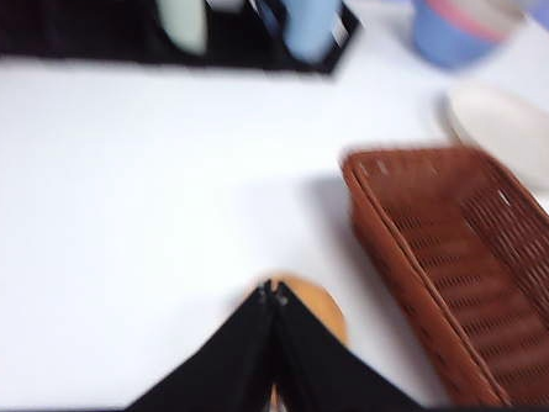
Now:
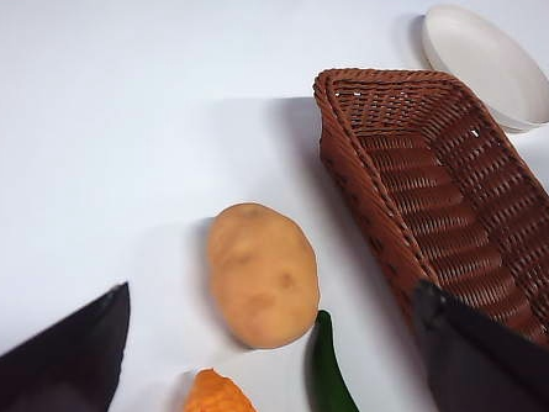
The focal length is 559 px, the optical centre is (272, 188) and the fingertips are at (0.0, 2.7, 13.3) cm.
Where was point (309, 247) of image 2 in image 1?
[338, 312]
